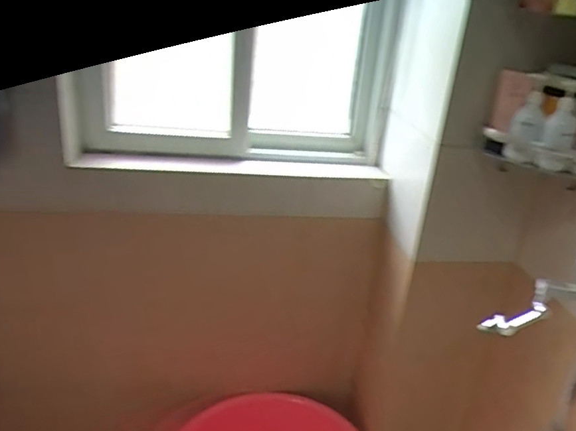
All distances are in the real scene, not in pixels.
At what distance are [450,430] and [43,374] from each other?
1.248 meters

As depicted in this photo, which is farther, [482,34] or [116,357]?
[116,357]

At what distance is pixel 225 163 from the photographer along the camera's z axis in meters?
1.528

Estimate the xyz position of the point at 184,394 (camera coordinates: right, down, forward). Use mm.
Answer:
(-347, 603, 1712)

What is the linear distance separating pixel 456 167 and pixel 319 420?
95.7cm

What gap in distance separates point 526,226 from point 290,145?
28.18 inches

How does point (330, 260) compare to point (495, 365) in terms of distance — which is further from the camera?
point (330, 260)

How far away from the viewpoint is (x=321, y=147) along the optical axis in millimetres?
1538

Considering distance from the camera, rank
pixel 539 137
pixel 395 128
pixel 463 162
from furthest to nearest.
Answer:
pixel 395 128 > pixel 463 162 > pixel 539 137

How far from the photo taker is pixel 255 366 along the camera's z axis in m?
1.801

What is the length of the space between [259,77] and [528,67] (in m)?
0.824

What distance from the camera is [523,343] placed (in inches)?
48.90

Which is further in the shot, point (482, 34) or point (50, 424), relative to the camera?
point (50, 424)

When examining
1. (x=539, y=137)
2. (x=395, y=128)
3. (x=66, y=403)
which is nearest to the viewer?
(x=539, y=137)

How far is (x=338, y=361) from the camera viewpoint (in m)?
1.775

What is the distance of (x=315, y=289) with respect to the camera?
5.430 ft

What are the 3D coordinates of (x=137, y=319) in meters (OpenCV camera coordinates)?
(-0.429, 0.297, 1.462)

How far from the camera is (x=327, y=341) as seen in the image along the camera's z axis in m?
1.756

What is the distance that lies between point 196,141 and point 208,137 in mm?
38

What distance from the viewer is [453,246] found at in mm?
1265

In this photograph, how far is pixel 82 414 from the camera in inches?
65.78

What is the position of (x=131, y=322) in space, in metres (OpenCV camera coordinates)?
(-0.444, 0.307, 1.463)

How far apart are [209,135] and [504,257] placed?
35.87 inches
